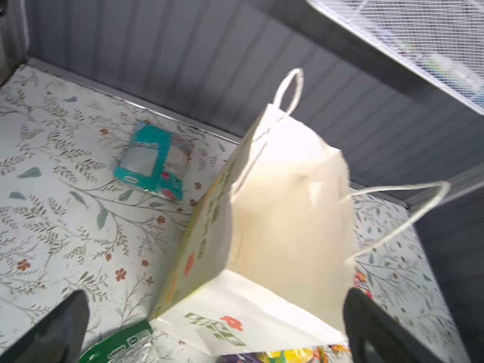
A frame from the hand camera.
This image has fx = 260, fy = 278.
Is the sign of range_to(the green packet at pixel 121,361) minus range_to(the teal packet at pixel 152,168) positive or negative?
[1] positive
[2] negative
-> [2]
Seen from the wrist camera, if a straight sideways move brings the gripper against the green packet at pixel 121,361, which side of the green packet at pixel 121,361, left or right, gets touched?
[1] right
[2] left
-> [1]
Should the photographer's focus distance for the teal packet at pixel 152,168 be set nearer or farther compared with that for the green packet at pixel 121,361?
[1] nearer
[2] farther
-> [2]
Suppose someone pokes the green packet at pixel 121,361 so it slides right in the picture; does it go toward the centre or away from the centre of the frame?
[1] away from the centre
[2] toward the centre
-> [2]
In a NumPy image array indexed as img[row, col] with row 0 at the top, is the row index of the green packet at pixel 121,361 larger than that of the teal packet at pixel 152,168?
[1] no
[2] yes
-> [2]
